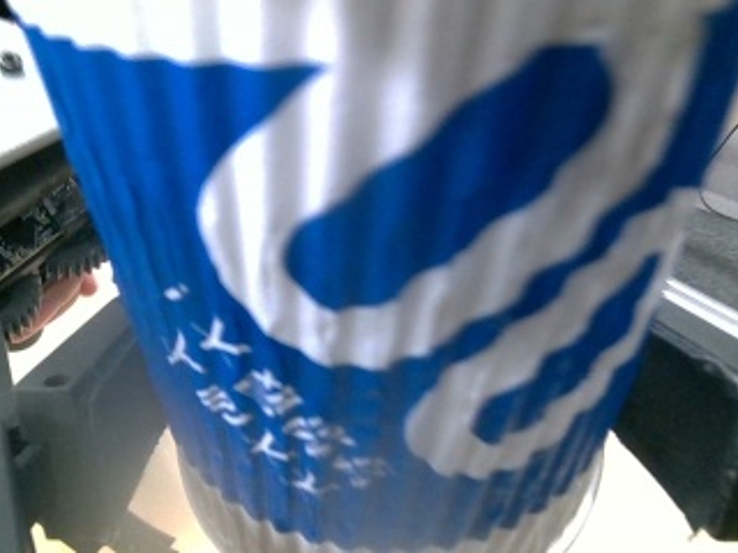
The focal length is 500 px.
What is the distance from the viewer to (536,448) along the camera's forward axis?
0.07m

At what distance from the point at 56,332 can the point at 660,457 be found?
543 millimetres

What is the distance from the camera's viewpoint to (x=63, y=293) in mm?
160

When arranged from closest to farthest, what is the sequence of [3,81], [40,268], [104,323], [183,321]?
[183,321]
[104,323]
[3,81]
[40,268]

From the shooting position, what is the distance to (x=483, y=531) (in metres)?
0.07

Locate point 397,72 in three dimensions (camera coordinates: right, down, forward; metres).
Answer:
(0.002, -0.015, 0.037)

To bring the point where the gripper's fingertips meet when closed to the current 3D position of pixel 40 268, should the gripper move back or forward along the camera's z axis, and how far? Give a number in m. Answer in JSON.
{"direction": "forward", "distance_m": 0.034}

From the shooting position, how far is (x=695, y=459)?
2.89 inches

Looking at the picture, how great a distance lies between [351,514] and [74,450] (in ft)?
0.12

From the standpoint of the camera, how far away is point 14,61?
0.11 m

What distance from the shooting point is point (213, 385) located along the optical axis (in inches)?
2.24

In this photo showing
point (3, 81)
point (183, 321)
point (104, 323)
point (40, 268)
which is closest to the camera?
point (183, 321)

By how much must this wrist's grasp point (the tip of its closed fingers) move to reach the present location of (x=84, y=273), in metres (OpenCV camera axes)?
(-0.095, -0.008, 0.047)

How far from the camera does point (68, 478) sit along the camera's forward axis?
0.207 feet

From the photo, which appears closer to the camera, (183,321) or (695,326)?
(183,321)

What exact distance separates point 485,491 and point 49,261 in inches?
5.64

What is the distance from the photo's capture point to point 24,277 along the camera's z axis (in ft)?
0.46

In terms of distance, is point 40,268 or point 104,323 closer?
point 104,323

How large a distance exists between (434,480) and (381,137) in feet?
0.14

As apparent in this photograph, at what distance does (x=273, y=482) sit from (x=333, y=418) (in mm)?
15

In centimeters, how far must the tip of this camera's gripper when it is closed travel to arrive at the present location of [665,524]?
34.5

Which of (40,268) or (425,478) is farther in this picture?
(40,268)

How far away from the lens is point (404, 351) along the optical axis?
0.05 meters

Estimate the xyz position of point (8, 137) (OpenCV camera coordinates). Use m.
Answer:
(-0.080, -0.031, 0.105)

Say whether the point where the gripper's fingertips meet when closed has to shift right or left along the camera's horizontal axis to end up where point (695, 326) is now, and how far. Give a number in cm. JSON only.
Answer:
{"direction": "right", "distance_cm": 4.9}

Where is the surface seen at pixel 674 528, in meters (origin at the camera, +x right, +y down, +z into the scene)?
(0.202, 0.168, 0.346)
